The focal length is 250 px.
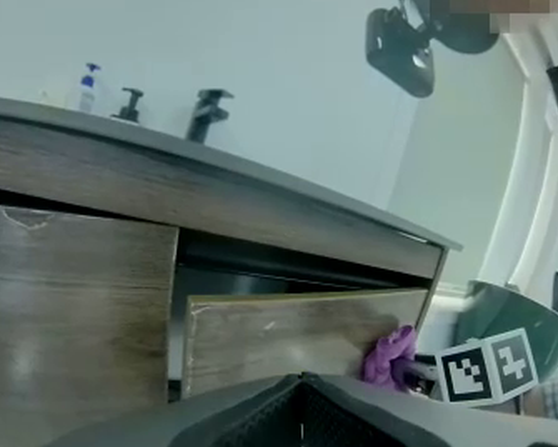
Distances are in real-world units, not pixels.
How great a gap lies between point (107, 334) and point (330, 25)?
0.932m

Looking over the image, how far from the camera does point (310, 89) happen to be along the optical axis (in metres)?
0.710

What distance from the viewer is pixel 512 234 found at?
1770 mm

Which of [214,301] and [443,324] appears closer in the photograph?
[214,301]

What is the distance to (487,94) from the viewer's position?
4.050 feet

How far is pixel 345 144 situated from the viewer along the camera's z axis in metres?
0.793

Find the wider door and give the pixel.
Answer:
(4,324)

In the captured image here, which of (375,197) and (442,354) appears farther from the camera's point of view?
(375,197)

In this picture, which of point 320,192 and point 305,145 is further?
point 305,145

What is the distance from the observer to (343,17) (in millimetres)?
696

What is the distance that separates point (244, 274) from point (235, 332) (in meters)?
0.066

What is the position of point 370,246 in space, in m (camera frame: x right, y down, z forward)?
(0.110, 0.026, 0.290)

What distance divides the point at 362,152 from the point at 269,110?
349 millimetres

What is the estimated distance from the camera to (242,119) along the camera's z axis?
2.156 feet

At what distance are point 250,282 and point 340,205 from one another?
0.124 meters

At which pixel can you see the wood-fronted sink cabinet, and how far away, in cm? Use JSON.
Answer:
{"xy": [87, 174], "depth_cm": 16.7}

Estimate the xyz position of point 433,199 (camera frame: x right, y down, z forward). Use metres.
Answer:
(0.751, -0.130, 1.109)

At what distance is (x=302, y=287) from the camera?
287mm

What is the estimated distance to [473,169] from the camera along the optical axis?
125.1 centimetres
